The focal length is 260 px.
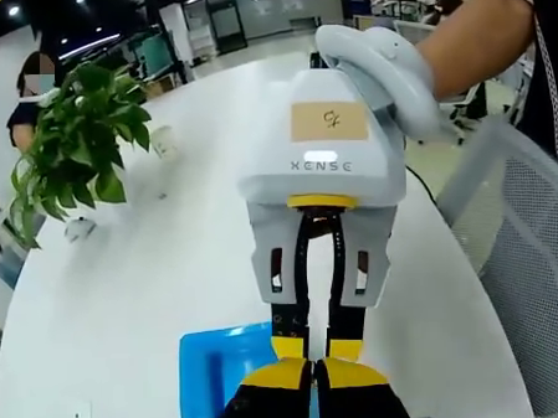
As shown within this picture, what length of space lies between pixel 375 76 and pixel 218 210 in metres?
0.40

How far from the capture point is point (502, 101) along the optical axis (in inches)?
75.70

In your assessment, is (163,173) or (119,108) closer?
(119,108)

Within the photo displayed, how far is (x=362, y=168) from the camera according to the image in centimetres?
7.9

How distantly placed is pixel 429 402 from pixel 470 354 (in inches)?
2.76

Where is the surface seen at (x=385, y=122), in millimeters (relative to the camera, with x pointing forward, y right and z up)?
(99, 43, 38)

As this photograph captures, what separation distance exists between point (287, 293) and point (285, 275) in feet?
0.04

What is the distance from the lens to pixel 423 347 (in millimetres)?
214

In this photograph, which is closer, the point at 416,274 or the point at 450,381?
the point at 450,381

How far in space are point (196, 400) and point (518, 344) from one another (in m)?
0.40

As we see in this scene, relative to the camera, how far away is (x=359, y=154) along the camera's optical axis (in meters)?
0.08

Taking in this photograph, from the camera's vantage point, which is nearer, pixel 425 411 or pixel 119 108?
pixel 425 411

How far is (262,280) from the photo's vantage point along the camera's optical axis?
6.02 inches

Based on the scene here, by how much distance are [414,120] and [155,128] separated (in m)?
1.03

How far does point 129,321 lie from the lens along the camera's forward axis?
327 millimetres

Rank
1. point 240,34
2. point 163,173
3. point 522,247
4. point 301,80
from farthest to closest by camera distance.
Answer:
point 240,34 → point 163,173 → point 522,247 → point 301,80

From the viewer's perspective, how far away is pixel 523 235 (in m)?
0.22

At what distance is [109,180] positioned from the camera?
41.1 centimetres

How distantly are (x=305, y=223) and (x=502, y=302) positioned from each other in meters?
0.33

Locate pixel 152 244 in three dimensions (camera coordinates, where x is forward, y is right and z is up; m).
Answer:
(0.433, -0.231, -0.058)

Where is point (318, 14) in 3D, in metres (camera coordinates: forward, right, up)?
(4.636, 0.698, 4.406)

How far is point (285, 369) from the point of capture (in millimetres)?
93

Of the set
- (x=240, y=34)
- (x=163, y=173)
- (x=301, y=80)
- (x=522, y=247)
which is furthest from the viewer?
(x=240, y=34)
